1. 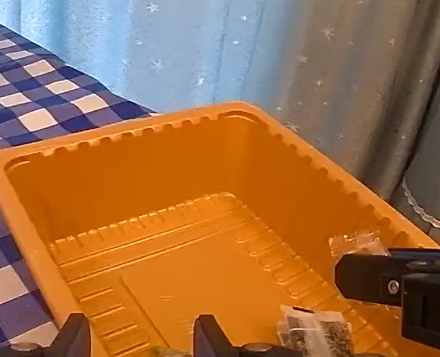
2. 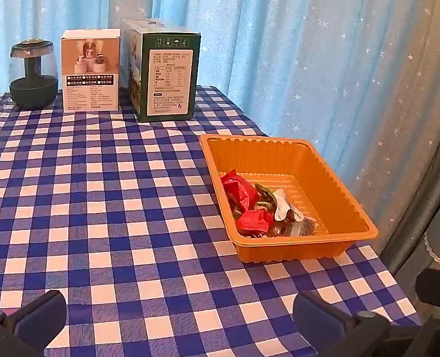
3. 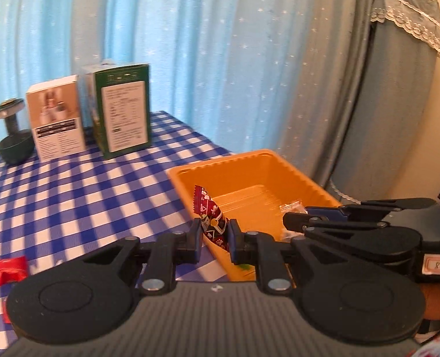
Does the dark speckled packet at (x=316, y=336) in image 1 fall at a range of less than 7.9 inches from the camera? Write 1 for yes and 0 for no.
0
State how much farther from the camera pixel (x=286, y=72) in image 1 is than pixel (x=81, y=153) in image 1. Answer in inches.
33.2 inches
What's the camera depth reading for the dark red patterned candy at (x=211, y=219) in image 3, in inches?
5.6 inches
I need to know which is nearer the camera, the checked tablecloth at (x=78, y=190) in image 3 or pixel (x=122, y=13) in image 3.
the checked tablecloth at (x=78, y=190) in image 3
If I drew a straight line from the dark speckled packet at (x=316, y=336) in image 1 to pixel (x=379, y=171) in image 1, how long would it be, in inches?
44.1 inches
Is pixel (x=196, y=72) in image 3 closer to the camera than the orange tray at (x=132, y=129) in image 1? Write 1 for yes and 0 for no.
0
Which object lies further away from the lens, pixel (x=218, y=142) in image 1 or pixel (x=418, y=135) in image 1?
pixel (x=418, y=135) in image 1
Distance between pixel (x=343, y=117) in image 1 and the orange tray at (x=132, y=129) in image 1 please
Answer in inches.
37.5 inches
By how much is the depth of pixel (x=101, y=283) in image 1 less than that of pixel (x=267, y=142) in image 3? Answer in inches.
32.8 inches
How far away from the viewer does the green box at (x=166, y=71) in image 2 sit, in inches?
28.4 inches
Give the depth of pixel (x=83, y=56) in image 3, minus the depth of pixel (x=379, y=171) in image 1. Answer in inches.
-32.7 inches
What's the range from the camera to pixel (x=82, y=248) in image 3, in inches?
10.3 inches
